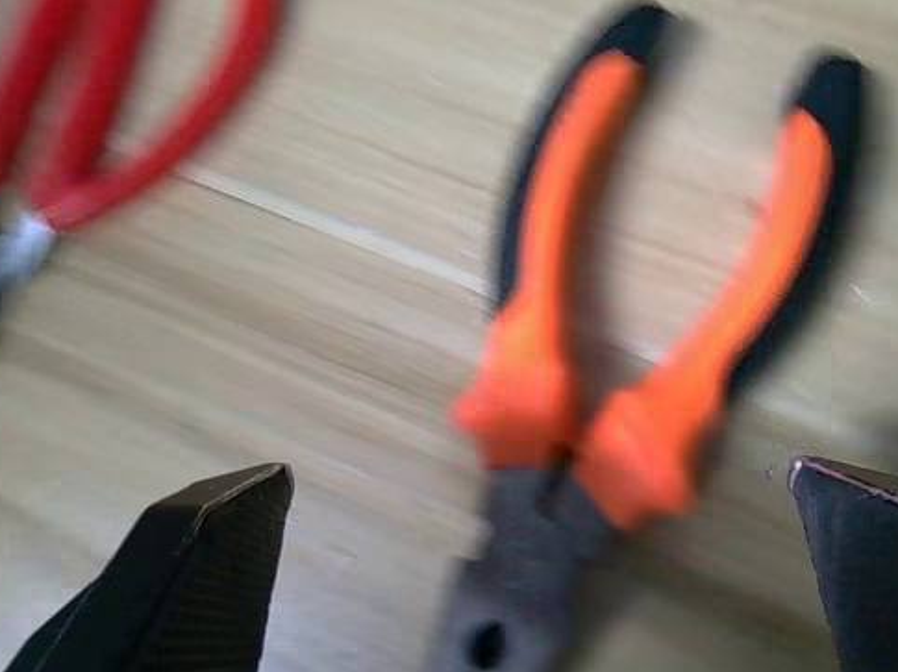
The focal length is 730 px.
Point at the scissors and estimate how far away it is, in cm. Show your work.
Location: (569, 491)
Opposite edges: (465, 392), (692, 506)
Apparent span = √((692 - 465)² + (506 - 392)²) = 254 px
Physical span ≈ 4.2 cm
Distance from the camera = focal length × physical span / apparent span = 730 × 4.2 / 254 = 12.1 cm
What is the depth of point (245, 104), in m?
0.16
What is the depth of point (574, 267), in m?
0.14
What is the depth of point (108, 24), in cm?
16.6
